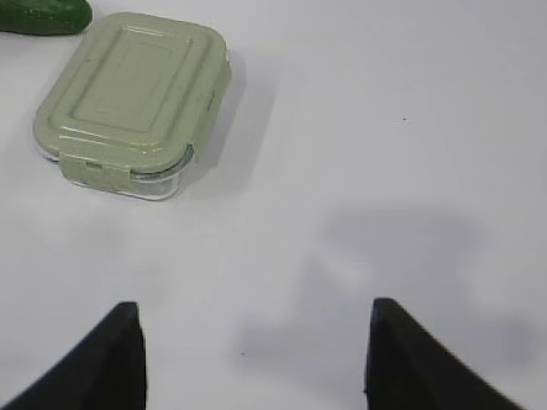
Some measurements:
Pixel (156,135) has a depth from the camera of 38.7 cm.
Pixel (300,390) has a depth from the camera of 35.2 cm.
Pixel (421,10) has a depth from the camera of 56.3 cm.
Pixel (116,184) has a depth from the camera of 40.5 cm.
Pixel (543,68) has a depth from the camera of 52.5 cm.
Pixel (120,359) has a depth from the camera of 9.8 cm.
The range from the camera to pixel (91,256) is 39.6 cm.
